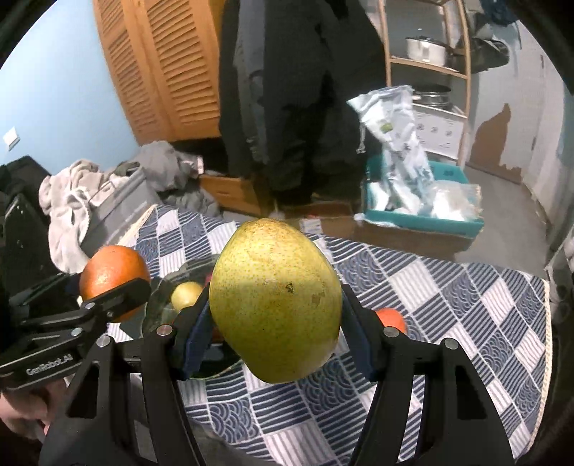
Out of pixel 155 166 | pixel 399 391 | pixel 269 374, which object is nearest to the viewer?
pixel 399 391

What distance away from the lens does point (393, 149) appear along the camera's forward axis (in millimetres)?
465

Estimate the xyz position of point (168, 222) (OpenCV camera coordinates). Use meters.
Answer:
(-0.301, -0.027, 0.562)

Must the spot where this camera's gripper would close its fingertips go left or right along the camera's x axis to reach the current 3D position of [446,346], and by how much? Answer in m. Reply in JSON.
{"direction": "right", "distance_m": 0.063}

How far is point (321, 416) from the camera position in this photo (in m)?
0.22

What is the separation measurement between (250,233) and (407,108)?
2.081 feet

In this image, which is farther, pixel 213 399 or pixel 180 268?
pixel 180 268

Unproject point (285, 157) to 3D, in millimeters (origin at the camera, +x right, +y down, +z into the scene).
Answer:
(22, -210, 604)

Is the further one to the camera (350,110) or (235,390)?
(350,110)

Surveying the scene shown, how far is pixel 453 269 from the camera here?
309 mm

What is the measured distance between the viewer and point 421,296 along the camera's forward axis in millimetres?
317

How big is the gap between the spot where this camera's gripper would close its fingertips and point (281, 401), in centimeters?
22.4

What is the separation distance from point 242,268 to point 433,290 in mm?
384

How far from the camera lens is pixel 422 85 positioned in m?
0.58

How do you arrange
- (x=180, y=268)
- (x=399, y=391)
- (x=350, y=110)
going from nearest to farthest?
(x=399, y=391) → (x=180, y=268) → (x=350, y=110)

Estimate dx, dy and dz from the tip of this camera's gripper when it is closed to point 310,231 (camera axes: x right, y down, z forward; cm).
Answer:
(11.8, -4.0, 65.6)

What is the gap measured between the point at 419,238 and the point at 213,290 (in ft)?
1.88

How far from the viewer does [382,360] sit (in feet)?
0.20

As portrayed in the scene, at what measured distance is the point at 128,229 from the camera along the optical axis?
58.7 cm

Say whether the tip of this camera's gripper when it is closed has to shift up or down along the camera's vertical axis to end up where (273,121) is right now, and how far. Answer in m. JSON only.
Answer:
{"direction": "up", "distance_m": 0.325}

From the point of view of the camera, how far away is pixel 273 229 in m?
0.09

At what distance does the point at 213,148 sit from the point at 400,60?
90.6 cm

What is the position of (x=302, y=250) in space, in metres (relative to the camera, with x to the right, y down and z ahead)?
(0.010, 0.007, 0.087)

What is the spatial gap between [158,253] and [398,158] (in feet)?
2.15

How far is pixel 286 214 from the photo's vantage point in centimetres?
89.1

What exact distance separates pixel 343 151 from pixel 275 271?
0.61 m
